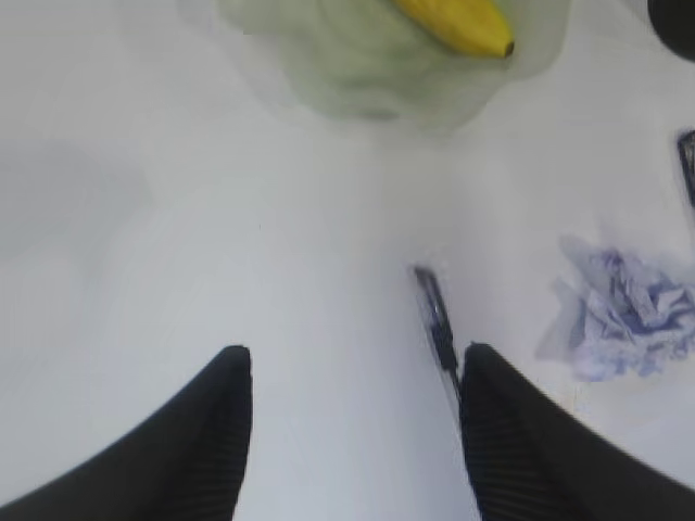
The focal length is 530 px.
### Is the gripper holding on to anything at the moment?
No, its jaws are open and nothing is gripped between them.

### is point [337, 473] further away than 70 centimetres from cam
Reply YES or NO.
NO

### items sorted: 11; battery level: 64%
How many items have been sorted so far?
So far, 11 items have been sorted.

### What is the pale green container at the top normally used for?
Holding food or small items.

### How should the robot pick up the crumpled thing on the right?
Pinch it lightly from above.

